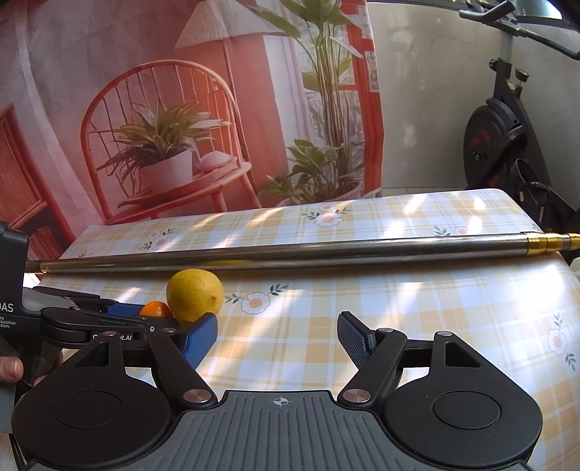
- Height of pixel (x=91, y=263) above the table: 2.5 cm
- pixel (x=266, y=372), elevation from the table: 0.0 cm
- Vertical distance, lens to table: 21.0 cm
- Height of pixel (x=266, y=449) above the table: 15.6 cm
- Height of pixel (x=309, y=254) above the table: 2.3 cm
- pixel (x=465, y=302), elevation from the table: 0.0 cm
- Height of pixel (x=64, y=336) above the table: 11.3 cm
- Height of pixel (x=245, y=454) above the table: 15.7 cm
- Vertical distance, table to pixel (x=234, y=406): 15.3 cm
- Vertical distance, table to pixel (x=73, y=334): 11.0 cm
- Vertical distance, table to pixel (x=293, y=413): 15.1 cm
